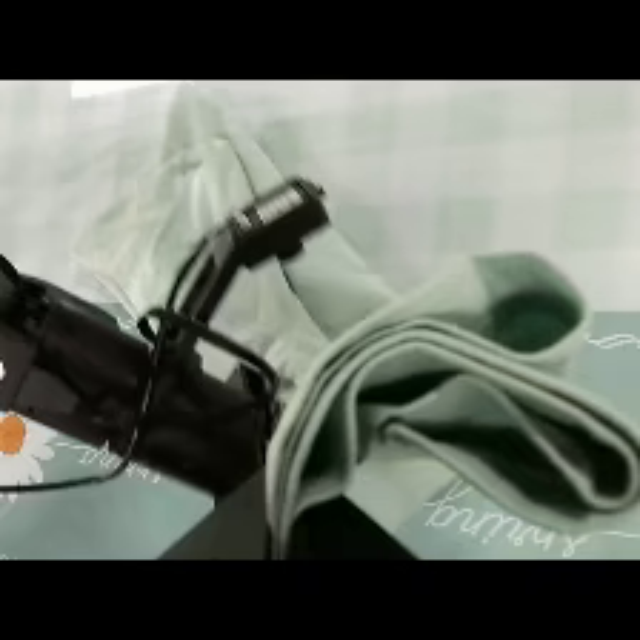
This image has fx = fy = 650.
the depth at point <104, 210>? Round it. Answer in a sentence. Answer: Seen from the camera, point <104, 210> lies at a depth of 63 cm.
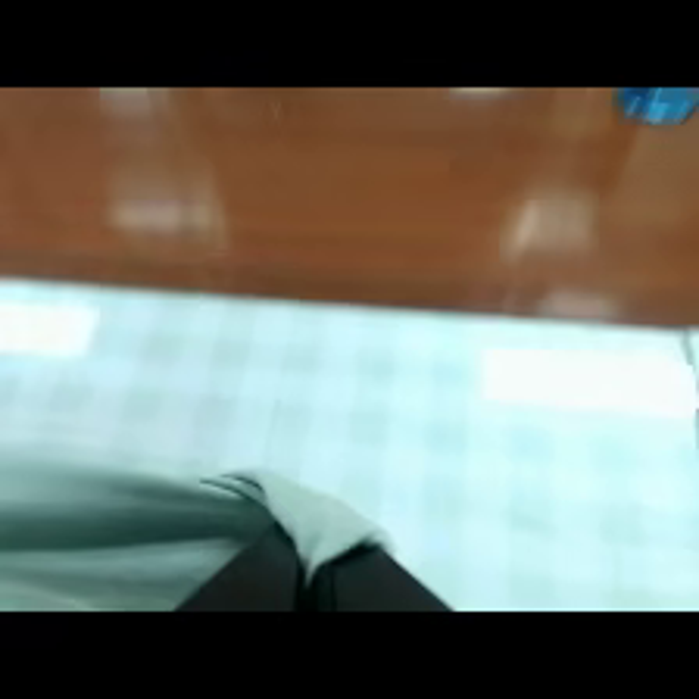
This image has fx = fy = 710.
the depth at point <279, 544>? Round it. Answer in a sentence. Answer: Seen from the camera, point <279, 544> lies at a depth of 16 cm.
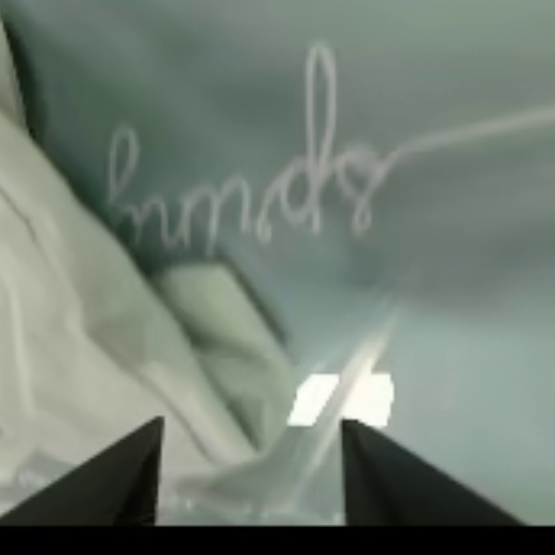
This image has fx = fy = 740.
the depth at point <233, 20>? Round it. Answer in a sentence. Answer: Seen from the camera, point <233, 20> lies at a depth of 18 cm.
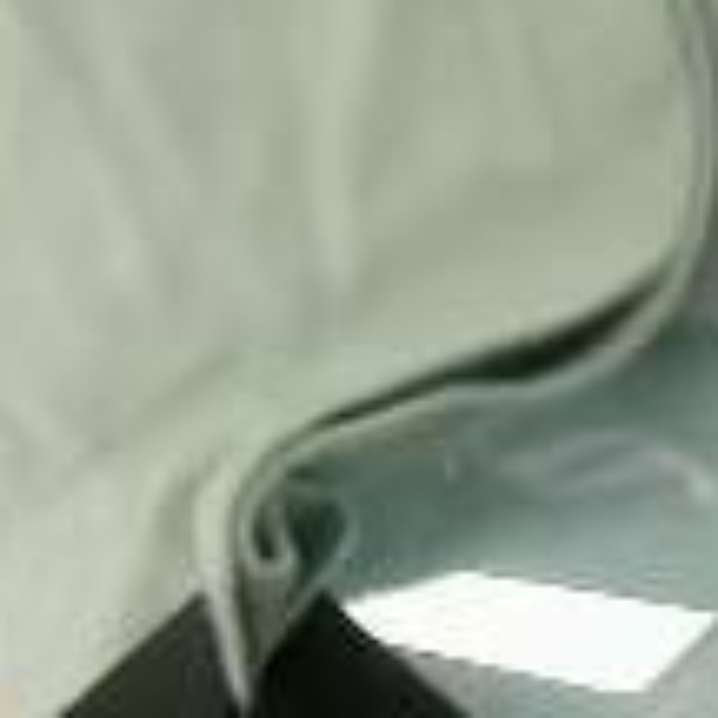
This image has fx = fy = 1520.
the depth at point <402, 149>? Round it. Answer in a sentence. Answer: Seen from the camera, point <402, 149> lies at a depth of 19 cm.
